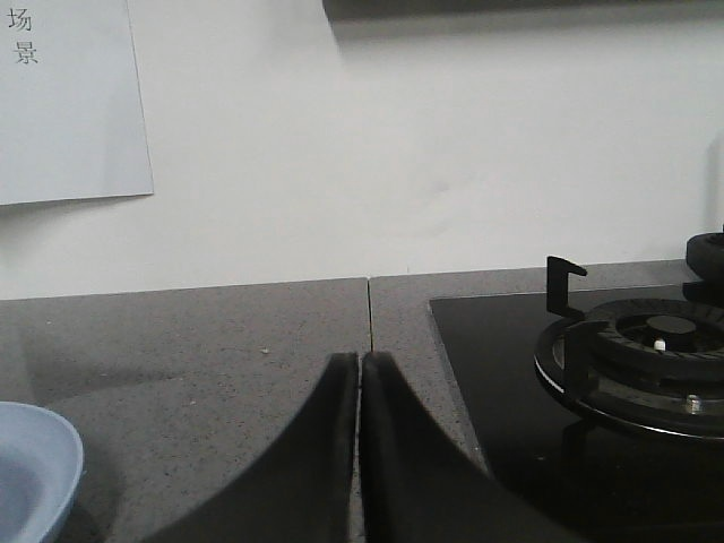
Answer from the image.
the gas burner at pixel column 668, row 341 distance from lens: 15.1 in
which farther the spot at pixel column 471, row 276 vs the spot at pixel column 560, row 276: The spot at pixel column 471, row 276
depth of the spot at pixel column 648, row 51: 24.2 in
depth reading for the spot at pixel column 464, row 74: 24.2 in
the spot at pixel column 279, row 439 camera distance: 3.2 in
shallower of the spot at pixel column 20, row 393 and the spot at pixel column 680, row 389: The spot at pixel column 680, row 389
